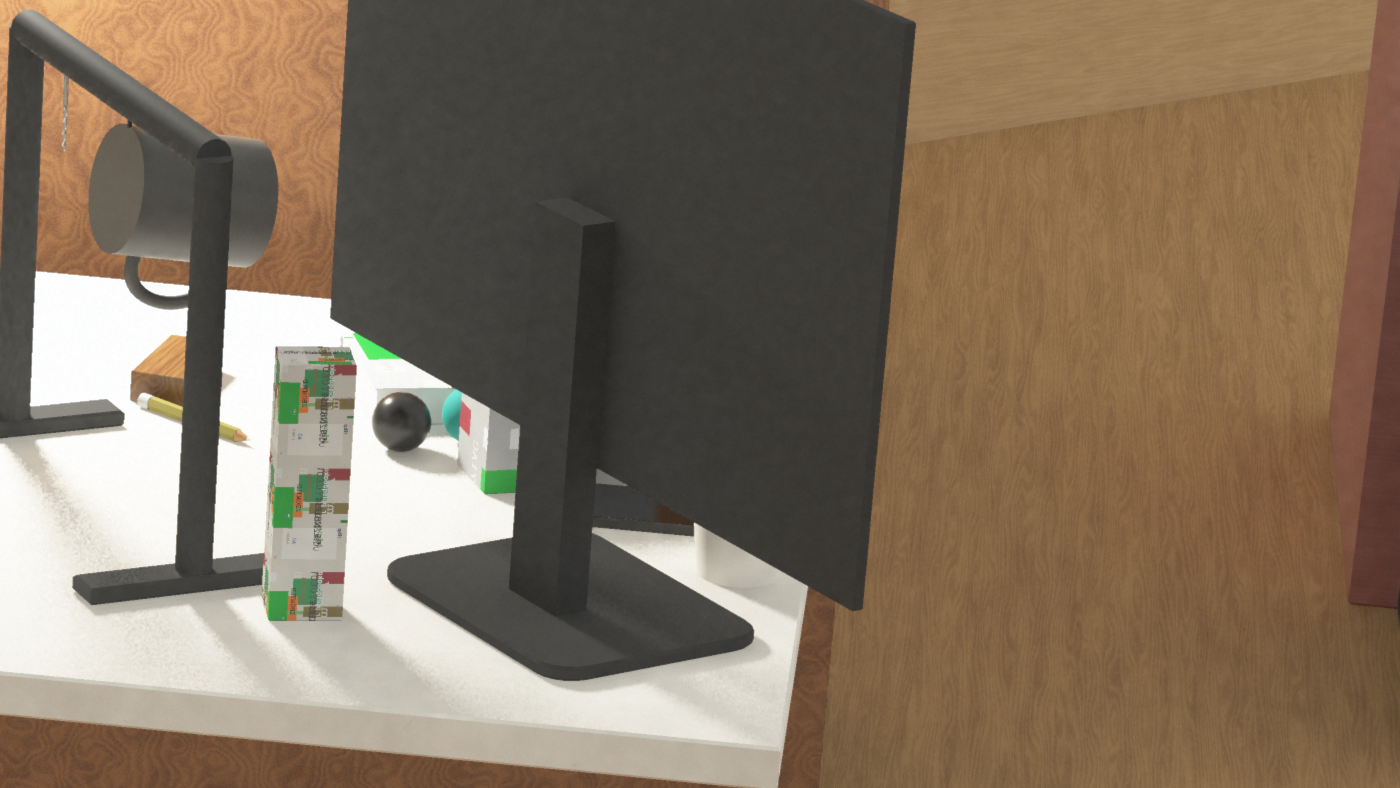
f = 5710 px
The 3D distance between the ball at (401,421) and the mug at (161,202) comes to 0.3 meters.
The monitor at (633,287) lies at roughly 3.7 meters from the camera.
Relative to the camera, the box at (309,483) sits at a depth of 3.7 meters.
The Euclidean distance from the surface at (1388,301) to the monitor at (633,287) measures 2.6 meters.
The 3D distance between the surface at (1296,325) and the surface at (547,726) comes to 3.7 meters.
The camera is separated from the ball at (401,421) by 4.0 meters.
